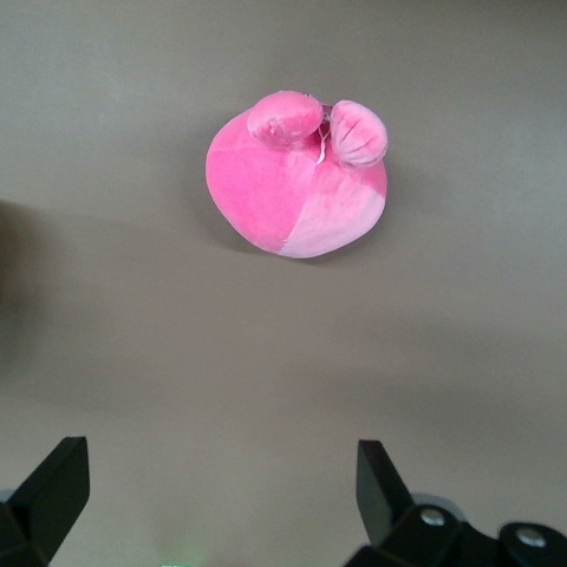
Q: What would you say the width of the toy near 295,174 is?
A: about 0.180 meters
